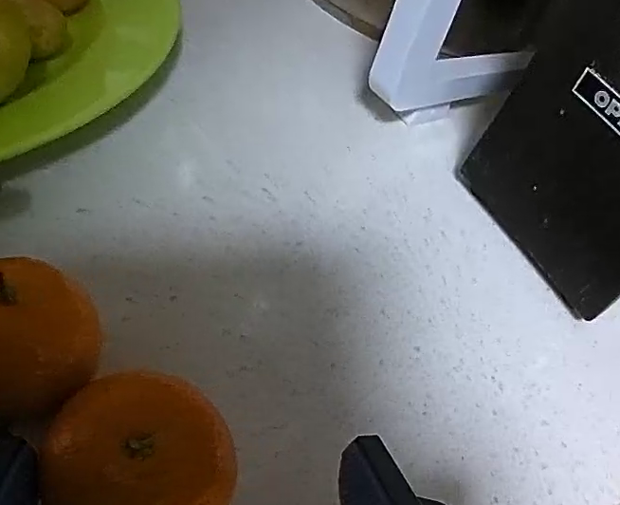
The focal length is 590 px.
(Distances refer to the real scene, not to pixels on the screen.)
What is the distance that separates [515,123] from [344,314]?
3.94 inches

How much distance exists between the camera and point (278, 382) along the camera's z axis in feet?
0.513

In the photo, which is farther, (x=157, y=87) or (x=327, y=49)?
(x=327, y=49)

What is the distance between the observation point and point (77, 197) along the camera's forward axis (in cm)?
17.6

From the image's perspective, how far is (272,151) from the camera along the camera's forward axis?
21.5cm

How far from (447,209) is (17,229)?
15.6 centimetres

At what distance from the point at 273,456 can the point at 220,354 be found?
1.25 inches

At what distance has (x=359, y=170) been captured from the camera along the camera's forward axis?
8.77 inches

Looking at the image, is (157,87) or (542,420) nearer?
(542,420)

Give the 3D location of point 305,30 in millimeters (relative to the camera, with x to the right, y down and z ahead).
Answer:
(1, -112, 284)

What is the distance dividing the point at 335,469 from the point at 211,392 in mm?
38

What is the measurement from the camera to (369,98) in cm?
25.8

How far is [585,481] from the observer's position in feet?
0.543

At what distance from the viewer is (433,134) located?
10.01 inches

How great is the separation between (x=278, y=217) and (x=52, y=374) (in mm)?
101

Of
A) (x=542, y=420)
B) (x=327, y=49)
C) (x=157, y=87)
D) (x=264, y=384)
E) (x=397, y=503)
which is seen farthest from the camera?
(x=327, y=49)

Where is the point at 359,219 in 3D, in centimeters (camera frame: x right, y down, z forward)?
(1.8, -1.1, 20.5)

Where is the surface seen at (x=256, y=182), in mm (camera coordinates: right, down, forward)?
(-18, -24, 203)

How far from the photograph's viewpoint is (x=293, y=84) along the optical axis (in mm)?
248

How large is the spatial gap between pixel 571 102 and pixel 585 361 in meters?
0.091

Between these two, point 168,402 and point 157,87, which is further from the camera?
point 157,87

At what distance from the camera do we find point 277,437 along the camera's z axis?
146mm

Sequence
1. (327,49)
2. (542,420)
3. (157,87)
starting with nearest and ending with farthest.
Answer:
1. (542,420)
2. (157,87)
3. (327,49)
